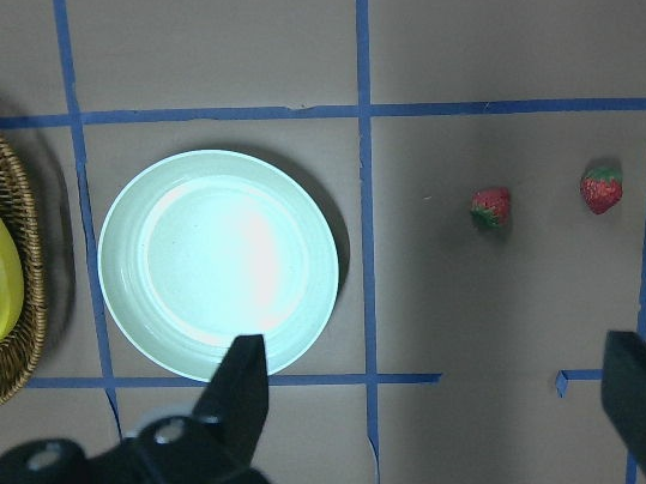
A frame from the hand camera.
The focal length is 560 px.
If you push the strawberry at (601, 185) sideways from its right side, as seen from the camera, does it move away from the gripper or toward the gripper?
toward the gripper
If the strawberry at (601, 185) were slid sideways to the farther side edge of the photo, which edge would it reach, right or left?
left
